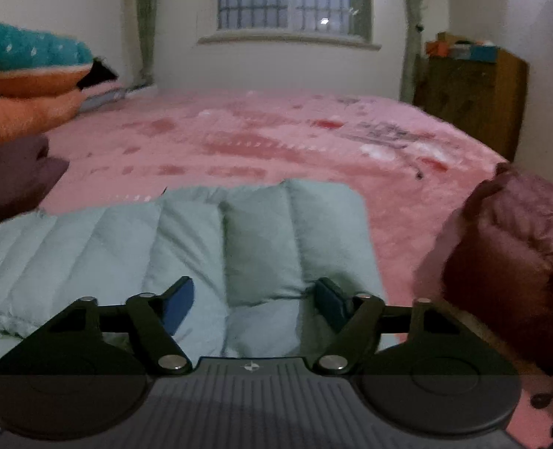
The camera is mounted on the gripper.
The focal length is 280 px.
[request] Does the camera see the surface at (384,84) from a shorter distance than the surface at (346,401)? Write 1 for yes and 0 for no.
[reply] 0
[request] In this picture, how far from the camera is the surface at (152,63) in inches?
[reply] Looking through the camera, the surface at (152,63) is about 76.0 in away.
[request] Which one's further back, the surface at (320,121) or the surface at (210,24)?
[reply] Comparing how far the surface at (320,121) and the surface at (210,24) are from the camera, the farther is the surface at (210,24).
